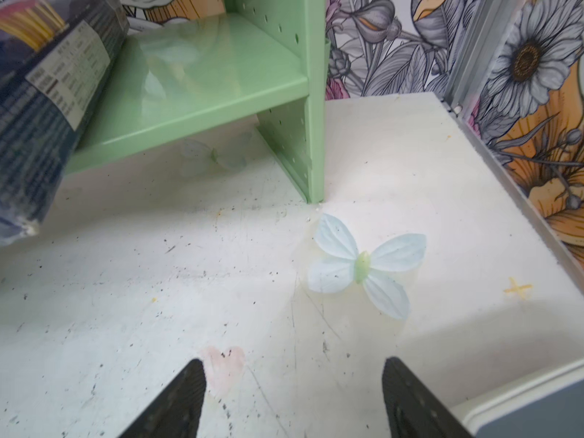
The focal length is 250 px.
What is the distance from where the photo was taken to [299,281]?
0.705 feet

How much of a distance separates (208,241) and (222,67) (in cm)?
14.5

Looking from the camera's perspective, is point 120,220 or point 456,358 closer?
point 456,358

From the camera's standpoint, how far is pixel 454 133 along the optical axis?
32.8 cm

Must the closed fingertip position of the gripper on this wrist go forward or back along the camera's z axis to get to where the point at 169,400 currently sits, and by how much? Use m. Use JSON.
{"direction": "back", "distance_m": 0.022}

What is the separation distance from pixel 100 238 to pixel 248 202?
160 mm

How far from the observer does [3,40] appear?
0.12 metres

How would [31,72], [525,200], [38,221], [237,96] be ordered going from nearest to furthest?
[38,221], [31,72], [237,96], [525,200]

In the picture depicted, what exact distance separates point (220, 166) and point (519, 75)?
15.78 inches

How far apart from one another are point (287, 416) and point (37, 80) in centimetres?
21.7

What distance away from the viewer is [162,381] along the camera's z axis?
6.87 inches

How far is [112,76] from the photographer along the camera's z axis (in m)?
0.20

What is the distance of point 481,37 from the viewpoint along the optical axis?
1.153 ft

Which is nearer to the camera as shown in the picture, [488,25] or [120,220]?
[120,220]

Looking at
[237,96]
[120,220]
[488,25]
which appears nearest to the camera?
[237,96]

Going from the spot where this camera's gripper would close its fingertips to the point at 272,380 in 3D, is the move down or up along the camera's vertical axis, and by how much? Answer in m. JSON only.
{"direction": "down", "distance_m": 0.052}

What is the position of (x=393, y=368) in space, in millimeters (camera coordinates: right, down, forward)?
(34, 48, 81)

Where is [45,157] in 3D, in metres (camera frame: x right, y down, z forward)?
(-0.103, -0.024, 0.105)

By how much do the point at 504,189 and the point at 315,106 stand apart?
0.23m

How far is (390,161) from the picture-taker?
0.993 feet

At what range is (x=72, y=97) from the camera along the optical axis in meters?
0.13

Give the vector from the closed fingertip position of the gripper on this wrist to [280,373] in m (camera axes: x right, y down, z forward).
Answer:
(-0.008, 0.049, 0.080)

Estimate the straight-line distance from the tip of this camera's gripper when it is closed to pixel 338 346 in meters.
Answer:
0.10

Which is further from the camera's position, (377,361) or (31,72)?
(377,361)

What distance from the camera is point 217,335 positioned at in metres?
0.19

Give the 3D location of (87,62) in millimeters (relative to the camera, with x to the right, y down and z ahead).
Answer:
(-128, -92, 160)

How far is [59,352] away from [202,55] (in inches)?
9.97
